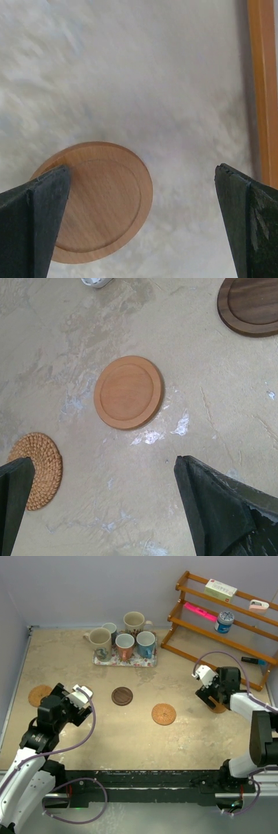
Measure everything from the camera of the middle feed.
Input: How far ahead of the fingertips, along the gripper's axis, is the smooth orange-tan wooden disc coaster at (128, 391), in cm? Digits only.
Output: 14.2
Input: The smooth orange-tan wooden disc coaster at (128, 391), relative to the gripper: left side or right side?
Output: right
